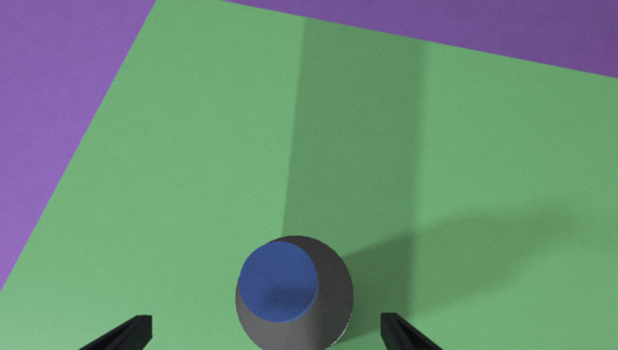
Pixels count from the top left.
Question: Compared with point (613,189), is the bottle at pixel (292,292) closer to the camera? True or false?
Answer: true

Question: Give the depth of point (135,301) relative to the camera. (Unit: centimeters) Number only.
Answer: 34.6

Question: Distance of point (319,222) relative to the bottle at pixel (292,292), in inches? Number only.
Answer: 7.8

